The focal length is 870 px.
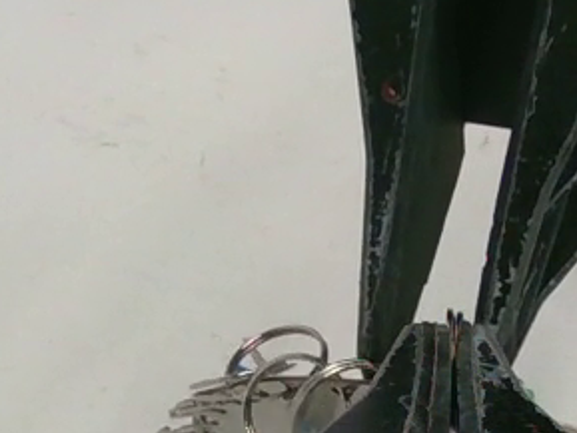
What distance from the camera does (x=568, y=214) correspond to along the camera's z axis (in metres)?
0.184

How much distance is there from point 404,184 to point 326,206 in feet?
1.361

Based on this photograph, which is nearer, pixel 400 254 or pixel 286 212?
pixel 400 254

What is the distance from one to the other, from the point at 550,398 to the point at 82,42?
1.501 ft

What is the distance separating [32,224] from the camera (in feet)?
1.951

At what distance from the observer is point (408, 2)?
16.0 cm

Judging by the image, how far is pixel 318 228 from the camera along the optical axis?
0.570 meters

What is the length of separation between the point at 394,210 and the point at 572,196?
0.048 m

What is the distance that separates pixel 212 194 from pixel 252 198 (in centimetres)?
2.7

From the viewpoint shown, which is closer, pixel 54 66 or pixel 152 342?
pixel 152 342

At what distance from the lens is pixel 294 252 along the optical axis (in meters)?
0.558

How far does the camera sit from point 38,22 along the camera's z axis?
29.27 inches

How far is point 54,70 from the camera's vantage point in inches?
27.54

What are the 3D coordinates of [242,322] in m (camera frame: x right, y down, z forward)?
(-0.025, 0.063, 0.527)

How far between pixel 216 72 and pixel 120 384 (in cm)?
27.0

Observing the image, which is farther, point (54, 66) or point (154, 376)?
point (54, 66)

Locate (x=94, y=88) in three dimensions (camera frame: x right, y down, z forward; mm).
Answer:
(-137, -94, 682)

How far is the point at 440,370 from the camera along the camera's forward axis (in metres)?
0.116

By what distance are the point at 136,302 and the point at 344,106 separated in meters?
0.211

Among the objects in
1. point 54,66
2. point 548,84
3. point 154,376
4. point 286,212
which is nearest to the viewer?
point 548,84

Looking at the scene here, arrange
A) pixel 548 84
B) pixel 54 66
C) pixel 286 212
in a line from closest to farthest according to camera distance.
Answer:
pixel 548 84
pixel 286 212
pixel 54 66

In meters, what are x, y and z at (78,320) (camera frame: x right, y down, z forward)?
(-0.118, 0.061, 0.539)

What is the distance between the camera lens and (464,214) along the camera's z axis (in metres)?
0.565
